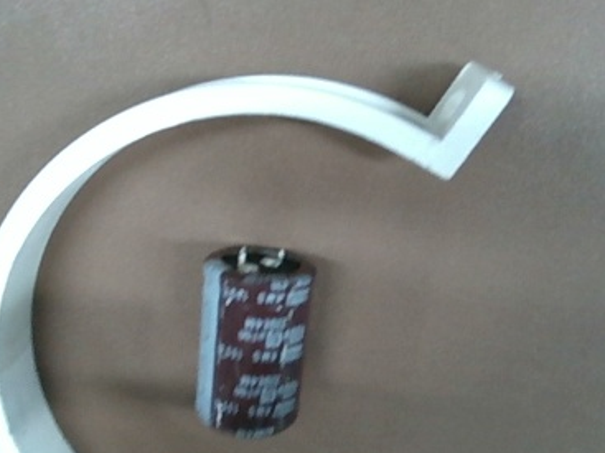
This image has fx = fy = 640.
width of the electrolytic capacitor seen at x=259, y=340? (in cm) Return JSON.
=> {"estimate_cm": 2.8}
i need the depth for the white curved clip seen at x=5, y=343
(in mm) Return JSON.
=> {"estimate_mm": 179}
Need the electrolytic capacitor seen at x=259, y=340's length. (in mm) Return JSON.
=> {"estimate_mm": 53}
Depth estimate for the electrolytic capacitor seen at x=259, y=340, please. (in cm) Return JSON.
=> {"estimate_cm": 16.3}
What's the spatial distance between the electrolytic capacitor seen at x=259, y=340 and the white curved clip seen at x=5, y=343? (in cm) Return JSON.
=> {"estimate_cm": 7.3}
